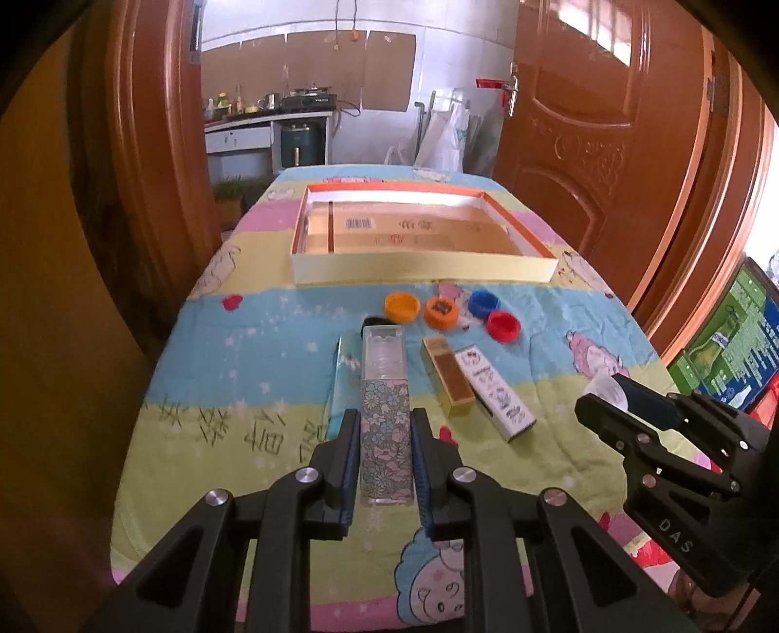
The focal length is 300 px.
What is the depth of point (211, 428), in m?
0.167
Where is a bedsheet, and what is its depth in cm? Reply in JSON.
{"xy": [242, 383], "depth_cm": 19.5}
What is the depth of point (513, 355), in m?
0.237
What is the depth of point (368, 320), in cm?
23.1
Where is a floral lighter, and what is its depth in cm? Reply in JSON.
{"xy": [385, 422], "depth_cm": 11.0}
